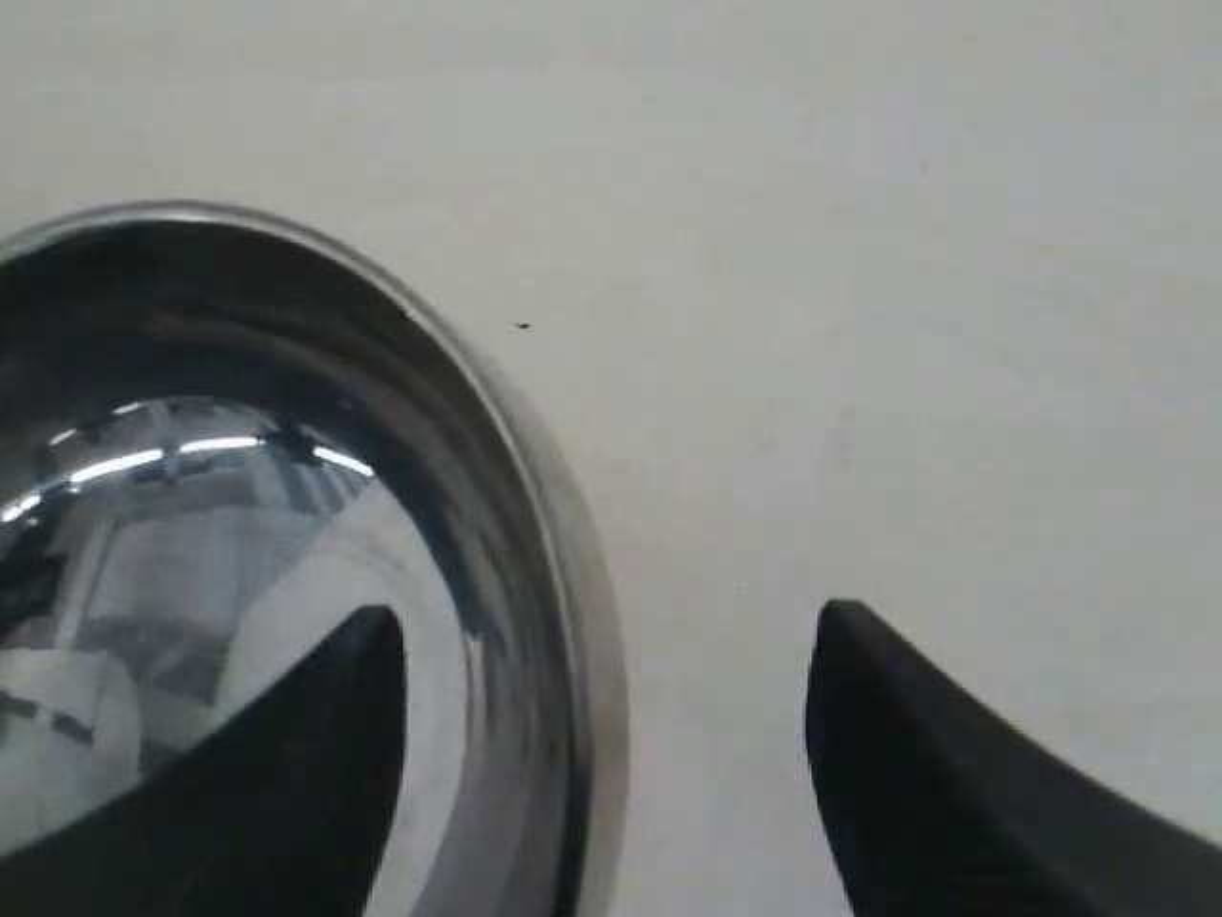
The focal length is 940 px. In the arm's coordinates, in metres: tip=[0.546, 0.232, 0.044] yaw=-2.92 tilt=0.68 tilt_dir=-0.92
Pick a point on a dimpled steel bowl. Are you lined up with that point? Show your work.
Dimpled steel bowl: pixel (256, 449)
Going straight down, the gripper lands at: (680, 667)
Offset right in the image ≈ -0.083 m
Offset up in the image ≈ 0.040 m
Image right, in the arm's axes = (cos(yaw), sin(yaw)) = (cos(-2.92), sin(-2.92)) = (-0.976, -0.220)
Image up, in the arm's axes = (-sin(yaw), cos(yaw)) = (0.220, -0.976)
Move = offset right × image right + offset up × image up = -0.083 × (-0.976, -0.220) + 0.040 × (0.220, -0.976) = (0.090, -0.021) m
Goal = tip + move = (0.546, 0.232) + (0.090, -0.021) = (0.636, 0.211) m
Distance to move = √(0.090² + (-0.021)²) = 0.092 m
Lined up (within 0.02 m)? 0.092 ≥ 0.02, so no
